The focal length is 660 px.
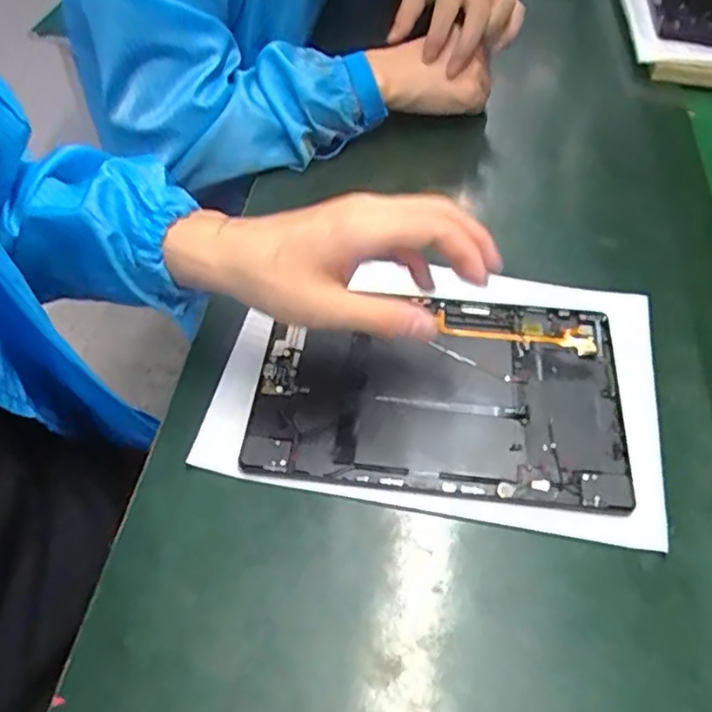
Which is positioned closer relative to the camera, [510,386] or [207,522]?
[207,522]

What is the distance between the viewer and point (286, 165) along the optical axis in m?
0.57

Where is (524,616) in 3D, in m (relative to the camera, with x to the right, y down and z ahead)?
(0.088, 0.136, 0.339)

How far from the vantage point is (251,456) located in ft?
1.30

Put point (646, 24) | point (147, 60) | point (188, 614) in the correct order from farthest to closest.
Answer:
point (646, 24), point (147, 60), point (188, 614)

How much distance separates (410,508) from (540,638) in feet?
0.32

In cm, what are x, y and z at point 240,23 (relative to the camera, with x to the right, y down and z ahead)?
(-9.9, -28.4, 56.6)

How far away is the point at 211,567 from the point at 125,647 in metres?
0.06

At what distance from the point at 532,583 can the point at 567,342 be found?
0.588 ft

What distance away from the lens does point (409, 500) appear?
38.6 cm

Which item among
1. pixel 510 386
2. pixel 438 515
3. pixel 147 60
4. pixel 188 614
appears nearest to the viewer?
pixel 188 614

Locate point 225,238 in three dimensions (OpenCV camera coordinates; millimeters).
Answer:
(-73, -66, 369)

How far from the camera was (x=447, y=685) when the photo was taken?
0.33 m

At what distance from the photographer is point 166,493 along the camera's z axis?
0.39 metres

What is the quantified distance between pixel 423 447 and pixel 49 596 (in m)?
0.24

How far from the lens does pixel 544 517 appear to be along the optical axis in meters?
0.38

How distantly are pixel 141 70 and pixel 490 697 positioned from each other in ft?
1.64

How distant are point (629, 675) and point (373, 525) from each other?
0.489 ft

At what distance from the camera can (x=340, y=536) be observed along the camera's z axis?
0.37 metres

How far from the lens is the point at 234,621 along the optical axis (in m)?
0.34

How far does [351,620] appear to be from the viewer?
1.127 ft

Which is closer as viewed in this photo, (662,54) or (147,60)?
(147,60)

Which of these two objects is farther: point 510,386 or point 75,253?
point 510,386
